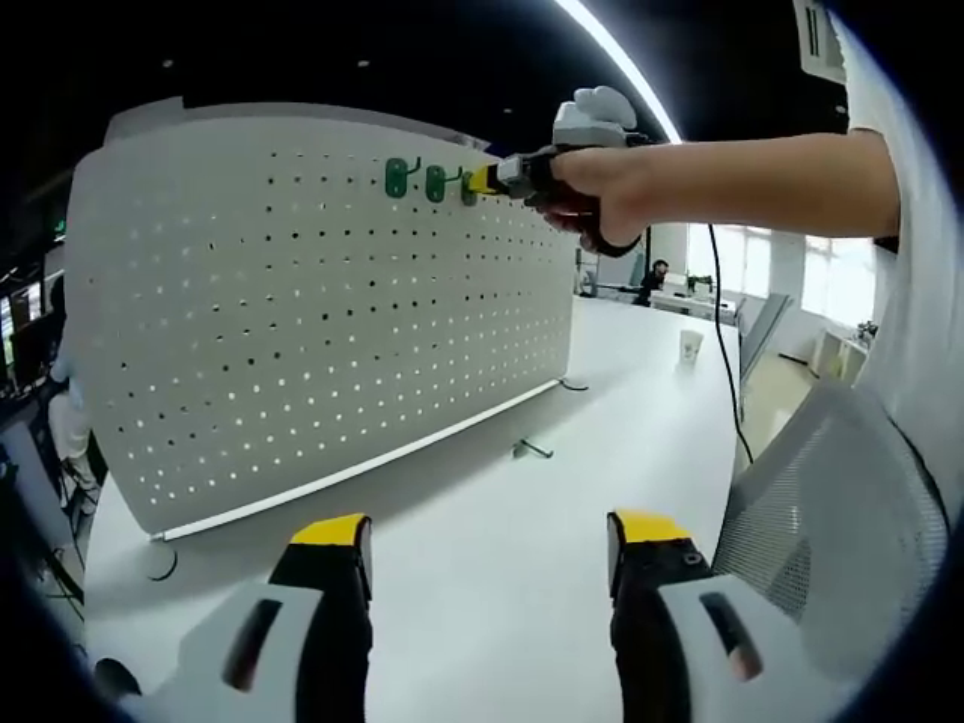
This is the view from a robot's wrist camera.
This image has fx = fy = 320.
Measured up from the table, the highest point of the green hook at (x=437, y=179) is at 332 millimetres.
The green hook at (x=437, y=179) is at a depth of 307 millimetres.
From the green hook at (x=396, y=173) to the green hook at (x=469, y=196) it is 102 millimetres.
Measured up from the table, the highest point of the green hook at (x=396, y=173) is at 334 millimetres.
